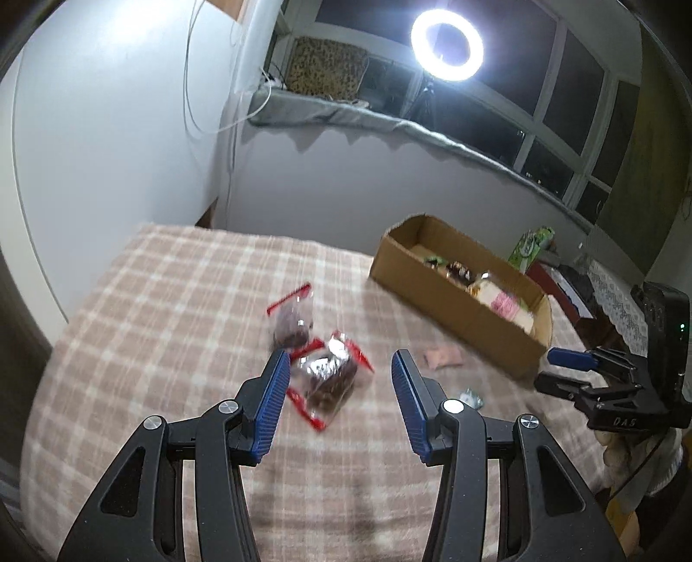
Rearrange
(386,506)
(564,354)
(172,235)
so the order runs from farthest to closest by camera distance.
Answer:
(172,235) > (564,354) > (386,506)

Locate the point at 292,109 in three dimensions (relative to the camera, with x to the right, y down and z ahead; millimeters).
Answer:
(-126, -464, 574)

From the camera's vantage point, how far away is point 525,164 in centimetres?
138.0

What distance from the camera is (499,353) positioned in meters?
0.276

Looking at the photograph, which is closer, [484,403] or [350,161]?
[484,403]

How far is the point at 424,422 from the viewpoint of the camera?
0.071 meters

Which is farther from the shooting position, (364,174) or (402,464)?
(364,174)

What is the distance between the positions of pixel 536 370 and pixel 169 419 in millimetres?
435

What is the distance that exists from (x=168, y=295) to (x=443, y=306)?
312mm

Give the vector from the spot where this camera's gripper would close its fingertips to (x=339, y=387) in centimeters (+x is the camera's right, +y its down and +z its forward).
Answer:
(-0.1, 4.5, 7.2)

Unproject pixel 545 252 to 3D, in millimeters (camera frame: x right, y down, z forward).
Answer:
(808, -139, 817)

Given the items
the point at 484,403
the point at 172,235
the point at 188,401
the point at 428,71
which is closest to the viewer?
the point at 188,401

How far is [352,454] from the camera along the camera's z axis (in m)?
0.174

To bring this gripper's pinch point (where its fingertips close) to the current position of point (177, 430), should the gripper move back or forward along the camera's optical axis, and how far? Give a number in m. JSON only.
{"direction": "back", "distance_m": 0.065}

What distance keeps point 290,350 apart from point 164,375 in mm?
113

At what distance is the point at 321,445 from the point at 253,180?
0.718 metres

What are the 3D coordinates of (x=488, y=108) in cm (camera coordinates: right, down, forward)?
(89.4, -108.2, 115.2)

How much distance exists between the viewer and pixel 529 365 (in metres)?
0.255

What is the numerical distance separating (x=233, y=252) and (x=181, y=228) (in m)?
0.100

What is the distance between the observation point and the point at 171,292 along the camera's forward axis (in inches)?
9.72

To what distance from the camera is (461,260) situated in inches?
16.59

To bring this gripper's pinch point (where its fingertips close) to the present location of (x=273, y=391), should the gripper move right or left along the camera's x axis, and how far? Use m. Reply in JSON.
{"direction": "left", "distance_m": 0.025}

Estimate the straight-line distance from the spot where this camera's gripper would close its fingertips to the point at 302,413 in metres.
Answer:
0.092

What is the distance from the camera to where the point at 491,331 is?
0.891 ft

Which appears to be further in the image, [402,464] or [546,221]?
[546,221]

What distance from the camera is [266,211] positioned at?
764 millimetres

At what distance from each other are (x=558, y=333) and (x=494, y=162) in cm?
59.8
